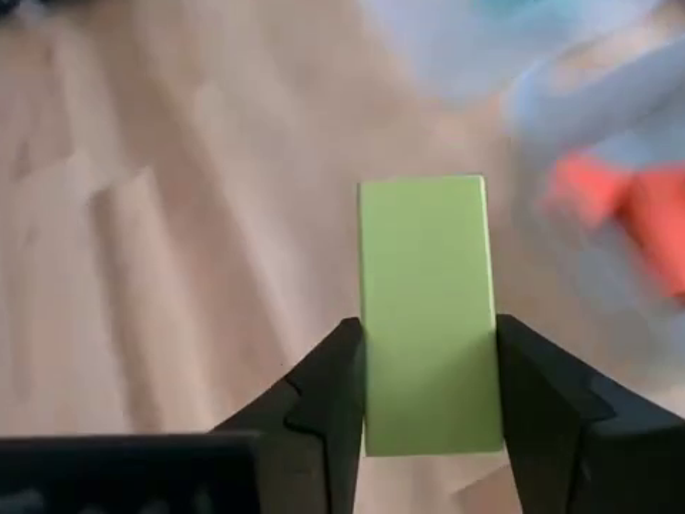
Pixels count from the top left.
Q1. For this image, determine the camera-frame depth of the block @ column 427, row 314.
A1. The depth is 9.8 centimetres.

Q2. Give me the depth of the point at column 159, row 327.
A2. Approximately 26.5 centimetres.

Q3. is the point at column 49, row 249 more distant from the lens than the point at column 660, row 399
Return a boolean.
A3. true

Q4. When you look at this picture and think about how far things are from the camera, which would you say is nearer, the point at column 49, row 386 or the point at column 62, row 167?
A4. The point at column 49, row 386 is closest.

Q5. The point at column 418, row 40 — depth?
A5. 31.6 centimetres or so.

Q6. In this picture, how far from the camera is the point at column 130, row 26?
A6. Looks like 38.3 centimetres.

